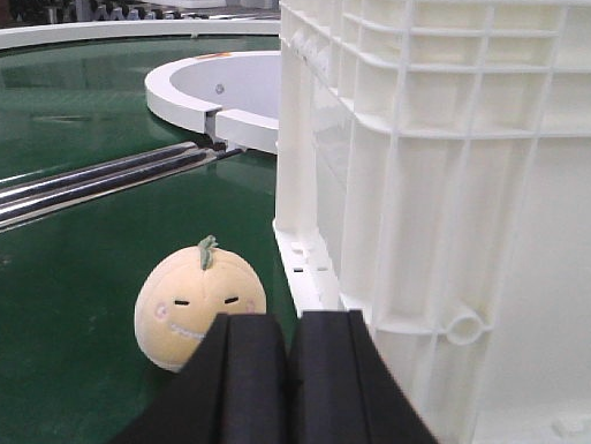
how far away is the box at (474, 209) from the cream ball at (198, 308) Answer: The Euclidean distance from the cream ball at (198, 308) to the box at (474, 209) measures 16.3 centimeters.
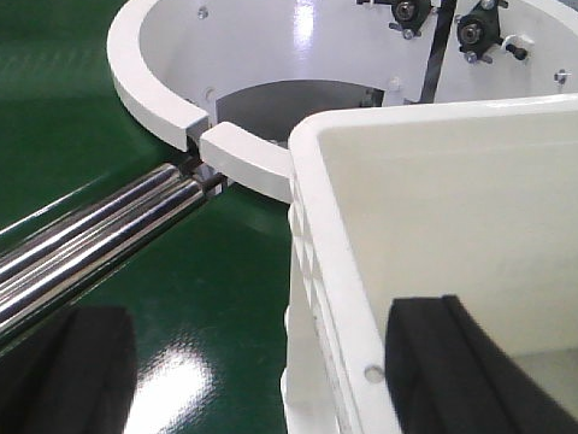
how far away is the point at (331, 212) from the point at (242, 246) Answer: The Euclidean distance from the point at (242, 246) to the point at (331, 212) measures 29.9 centimeters.
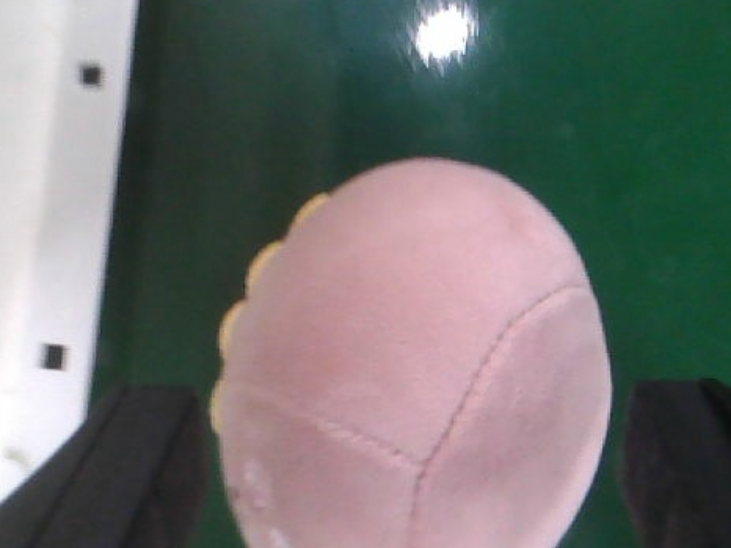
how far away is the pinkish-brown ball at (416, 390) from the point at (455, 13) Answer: The Euclidean distance from the point at (455, 13) to the pinkish-brown ball at (416, 390) measures 12.0 centimeters.
